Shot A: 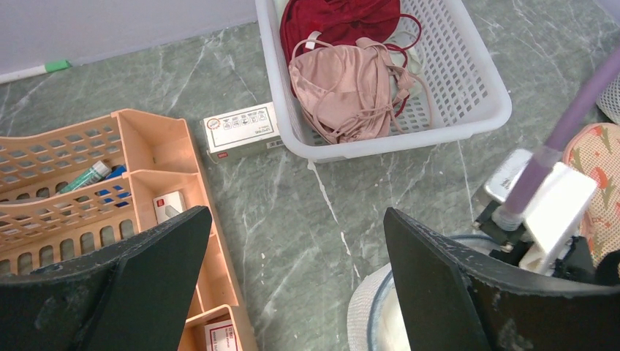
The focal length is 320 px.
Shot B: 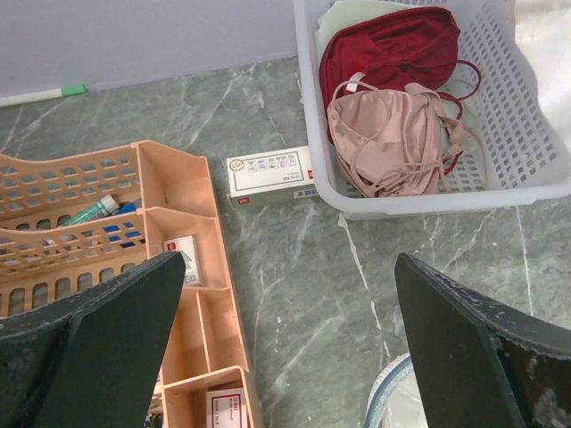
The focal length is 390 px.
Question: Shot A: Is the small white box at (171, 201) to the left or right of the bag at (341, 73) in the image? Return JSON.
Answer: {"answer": "left"}

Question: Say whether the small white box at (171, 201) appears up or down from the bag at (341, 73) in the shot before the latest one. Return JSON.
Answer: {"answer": "down"}

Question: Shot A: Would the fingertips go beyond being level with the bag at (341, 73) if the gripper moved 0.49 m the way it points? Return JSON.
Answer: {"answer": true}

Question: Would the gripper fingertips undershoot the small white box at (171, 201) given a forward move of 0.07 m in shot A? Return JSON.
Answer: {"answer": true}

